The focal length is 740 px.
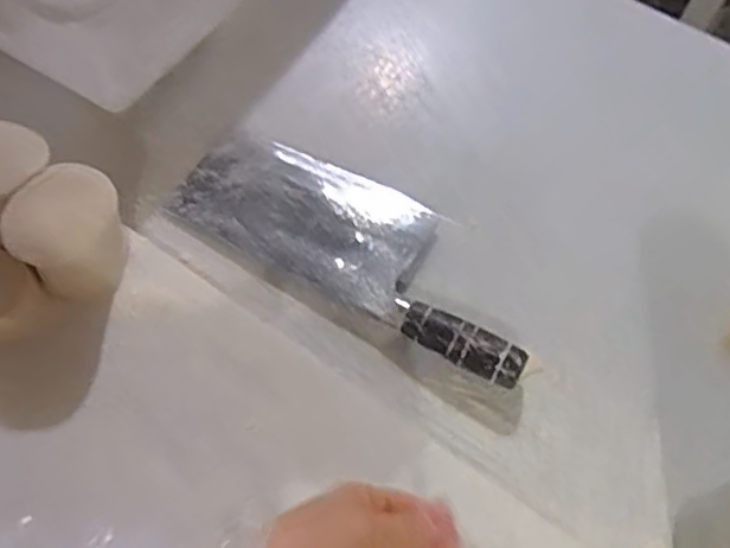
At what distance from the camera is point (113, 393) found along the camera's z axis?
1.688 ft

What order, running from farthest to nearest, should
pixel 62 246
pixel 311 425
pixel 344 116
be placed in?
pixel 344 116 > pixel 311 425 > pixel 62 246

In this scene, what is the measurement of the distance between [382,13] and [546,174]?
227 millimetres

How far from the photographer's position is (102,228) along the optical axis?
0.47 meters

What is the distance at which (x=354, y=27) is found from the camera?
0.69 m

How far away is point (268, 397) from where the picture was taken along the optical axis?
20.43 inches

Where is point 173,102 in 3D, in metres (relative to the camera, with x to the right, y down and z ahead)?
(-0.171, -0.153, 0.650)

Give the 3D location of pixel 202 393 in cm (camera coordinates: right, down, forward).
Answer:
(-11.6, 8.4, 51.8)

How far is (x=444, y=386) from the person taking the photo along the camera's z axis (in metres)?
0.54

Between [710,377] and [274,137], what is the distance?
1.296ft

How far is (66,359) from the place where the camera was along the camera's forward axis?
1.664ft

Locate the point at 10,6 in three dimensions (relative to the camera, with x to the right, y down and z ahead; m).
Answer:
(-0.255, -0.192, 0.519)

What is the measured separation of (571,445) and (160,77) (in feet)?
1.48

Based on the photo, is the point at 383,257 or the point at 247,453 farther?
the point at 383,257

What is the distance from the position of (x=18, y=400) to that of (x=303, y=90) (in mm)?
351

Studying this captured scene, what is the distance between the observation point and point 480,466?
20.15 inches

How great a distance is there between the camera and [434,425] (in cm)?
52.2

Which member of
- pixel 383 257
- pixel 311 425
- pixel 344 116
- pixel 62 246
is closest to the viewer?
pixel 62 246

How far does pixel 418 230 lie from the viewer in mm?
598

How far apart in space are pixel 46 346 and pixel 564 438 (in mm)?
371

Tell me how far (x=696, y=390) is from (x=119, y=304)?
43.0 cm

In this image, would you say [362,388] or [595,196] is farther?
[595,196]

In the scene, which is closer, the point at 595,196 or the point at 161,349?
the point at 161,349
